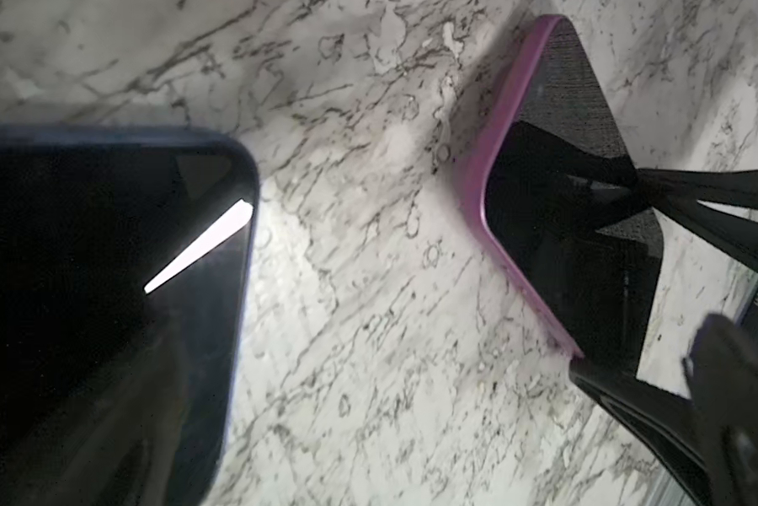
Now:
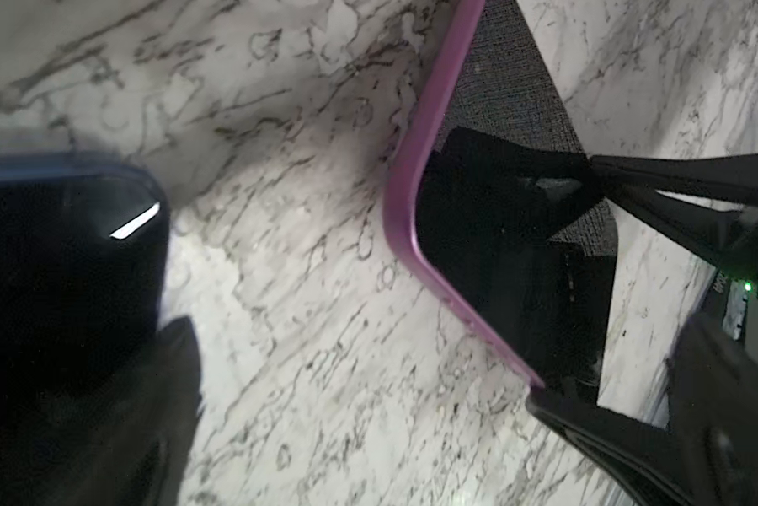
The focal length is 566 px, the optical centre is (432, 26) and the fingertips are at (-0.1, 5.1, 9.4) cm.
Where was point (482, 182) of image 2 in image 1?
[537, 175]
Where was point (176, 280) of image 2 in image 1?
[261, 239]
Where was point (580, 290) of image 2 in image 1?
[634, 287]
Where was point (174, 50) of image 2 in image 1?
[262, 49]
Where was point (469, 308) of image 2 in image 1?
[524, 278]
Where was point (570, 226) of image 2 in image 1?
[615, 226]
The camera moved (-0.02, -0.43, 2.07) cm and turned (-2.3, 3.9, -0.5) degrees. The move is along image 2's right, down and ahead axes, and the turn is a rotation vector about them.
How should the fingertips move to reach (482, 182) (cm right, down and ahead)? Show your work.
Same point in image 1: (537, 175)
Lens distortion: small
Corrected for the turn = (537, 175) rotated by (2.3, -3.9, 0.5) degrees = (496, 150)
Shift in y = 150 - 182 = -32 px
Pixels from centre = 150 - 26 = 124 px
Depth = (focal length * move down - pixels from centre * move ahead) / shift = (566 * (-0.43) - 124 * 2.07) / (-32) = (-243.38 - 256.68) / (-32) = -500.06 / (-32) = 15.6 cm
Right of the camera ≈ 1.4 cm
Down from the camera ≈ 4.0 cm
Offset = (right, down, depth) - fingertips = (1.4, 4.0, 15.6) - (-0.1, 5.1, 9.4) = (1.5, -1.1, 6.2) cm
Would the fingertips close on that exact spot? no
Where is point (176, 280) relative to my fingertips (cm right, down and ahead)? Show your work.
Same point in image 1: (261, 239)
Lens distortion: small
Corrected for the turn = (261, 239) rotated by (2.3, -3.9, 0.5) degrees = (219, 216)
Shift in y = 216 - 280 = -64 px
Pixels from centre = 216 - 26 = 190 px
Depth = (focal length * move down - pixels from centre * move ahead) / shift = (566 * (-0.43) - 190 * 2.07) / (-64) = (-243.38 - 393.3) / (-64) = -636.68 / (-64) = 9.9 cm
Right of the camera ≈ -4.5 cm
Down from the camera ≈ 4.2 cm
Offset = (right, down, depth) - fingertips = (-4.5, 4.2, 9.9) - (-0.1, 5.1, 9.4) = (-4.4, -0.9, 0.5) cm
Would the fingertips close on that exact spot? maybe
